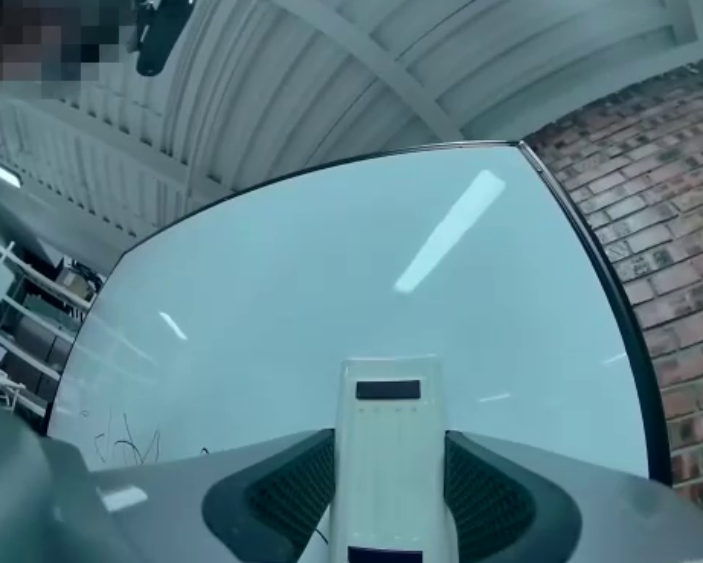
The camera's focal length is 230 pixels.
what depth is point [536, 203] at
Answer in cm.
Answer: 19.6 centimetres, roughly.
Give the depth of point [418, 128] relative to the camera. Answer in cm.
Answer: About 140.5 centimetres from the camera.
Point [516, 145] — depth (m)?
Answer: About 0.286 metres.
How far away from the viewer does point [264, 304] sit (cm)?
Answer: 22.4 centimetres.
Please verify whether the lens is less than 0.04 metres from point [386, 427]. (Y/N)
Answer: N
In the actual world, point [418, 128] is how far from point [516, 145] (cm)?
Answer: About 139.3 centimetres apart.
